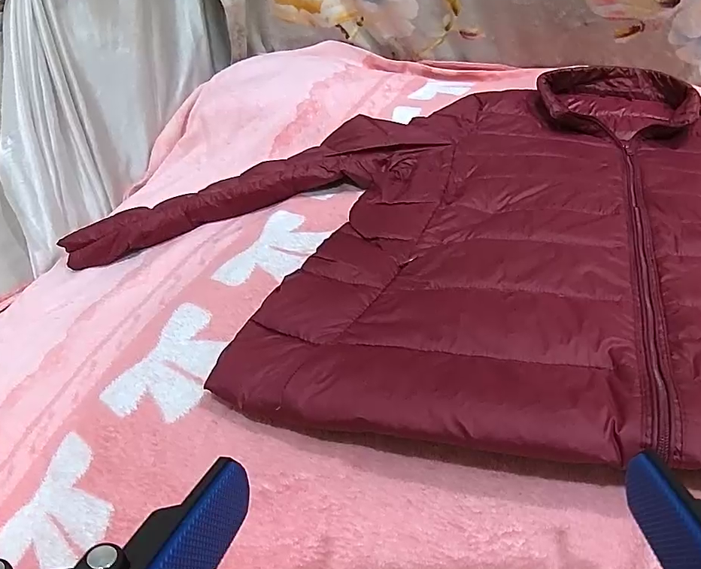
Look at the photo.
For this image, determine the depth of the dark red quilted jacket at x=585, y=298.
Options: 9.8 in | 94.5 in | 44.4 in | 20.8 in

9.8 in

Range to the spot at pixel x=538, y=66?
Options: 13.3 in | 26.2 in | 51.5 in

26.2 in

From where the camera stands, is the spot at pixel x=464, y=281 or the spot at pixel x=110, y=144 closer?
Options: the spot at pixel x=110, y=144 | the spot at pixel x=464, y=281

the spot at pixel x=464, y=281

Judging from the image, how far is the dark red quilted jacket at x=585, y=298 from the spot at pixel x=106, y=376?
Options: 13.9 in | 9.0 in

13.9 in

Guess how far the spot at pixel x=497, y=555 is from the lens.
Options: 6.6 in | 3.3 in | 1.6 in

6.6 in

Depth to the spot at pixel x=634, y=452, please.
Options: 4.1 in | 12.9 in | 6.0 in | 8.8 in

6.0 in

